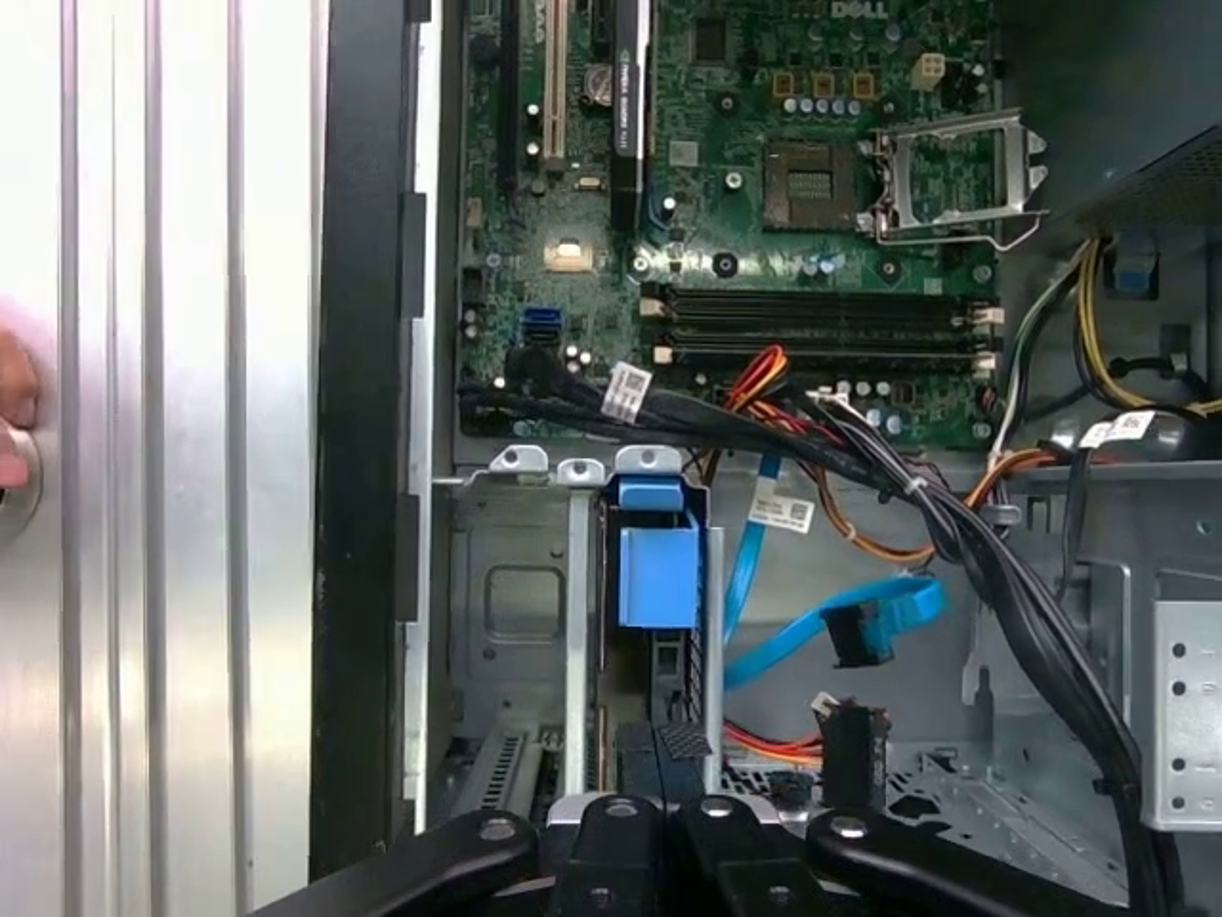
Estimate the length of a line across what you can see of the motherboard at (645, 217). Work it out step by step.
Actual size ≈ 22.6 cm
Edges: (465, 213), (981, 225)
Apparent size = √((981 - 465)² + (225 - 213)²) = 516 px
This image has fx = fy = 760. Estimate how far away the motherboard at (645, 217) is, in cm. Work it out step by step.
Depth = focal length × actual size / apparent size = 760 × 22.6 / 516 = 33.3 cm
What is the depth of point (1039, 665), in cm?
23.3
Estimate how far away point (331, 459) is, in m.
0.18
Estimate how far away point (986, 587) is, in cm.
26.1
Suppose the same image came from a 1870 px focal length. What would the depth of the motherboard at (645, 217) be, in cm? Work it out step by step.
Depth = focal length × actual size / apparent size = 1870 × 22.6 / 516 = 81.9 cm
